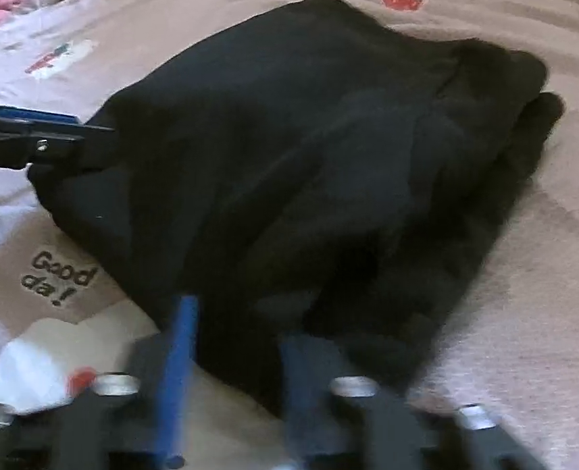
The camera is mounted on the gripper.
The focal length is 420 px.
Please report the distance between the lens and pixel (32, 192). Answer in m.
Looks like 0.231 m.
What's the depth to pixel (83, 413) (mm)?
Somewhere near 65 mm.
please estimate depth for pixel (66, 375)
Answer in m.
Maybe 0.149 m.
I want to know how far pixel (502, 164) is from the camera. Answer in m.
Roughly 0.180 m from the viewpoint.
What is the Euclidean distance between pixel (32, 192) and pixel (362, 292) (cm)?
Around 21.6 cm, point to point.
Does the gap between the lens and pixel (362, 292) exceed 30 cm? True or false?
false
